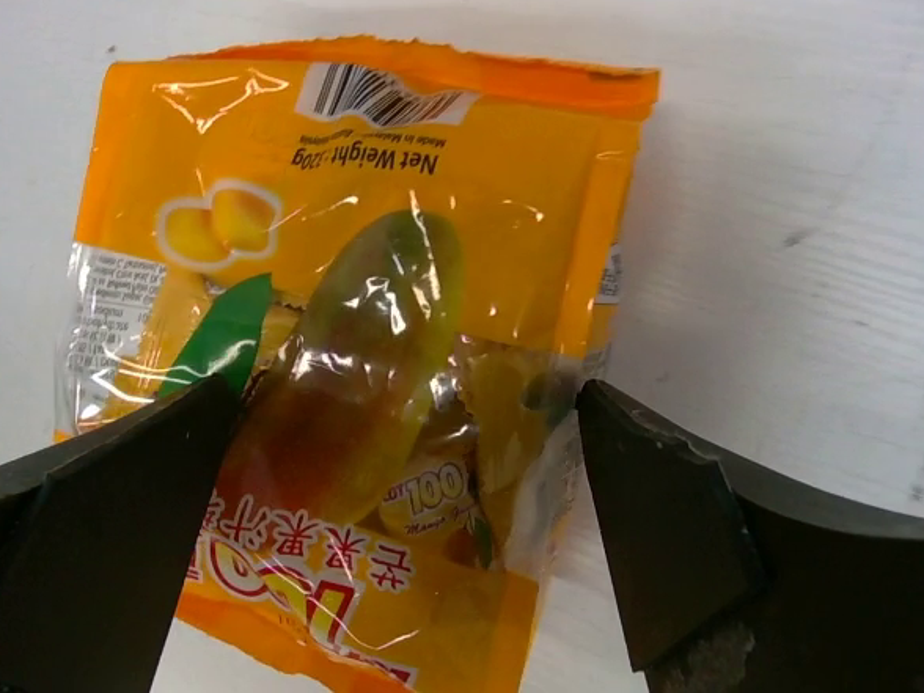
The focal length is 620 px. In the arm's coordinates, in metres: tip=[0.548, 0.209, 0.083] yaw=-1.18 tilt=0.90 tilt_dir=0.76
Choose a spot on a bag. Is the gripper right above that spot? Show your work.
Bag: pixel (363, 225)
Where the gripper would land: (403, 393)
Offset right in the picture ≈ -0.001 m
Offset up in the picture ≈ 0.039 m
Picture right, in the arm's axes = (cos(yaw), sin(yaw)) = (cos(-1.18), sin(-1.18)) = (0.381, -0.925)
Picture up, in the arm's axes = (-sin(yaw), cos(yaw)) = (0.925, 0.381)
Move = offset right × picture right + offset up × picture up = -0.001 × (0.381, -0.925) + 0.039 × (0.925, 0.381) = (0.036, 0.016) m
Goal = tip + move = (0.548, 0.209) + (0.036, 0.016) = (0.584, 0.225) m
Length of the move = √(0.036² + 0.016²) = 0.039 m
Lined up (within 0.02 m)? 0.039 ≥ 0.02, so no
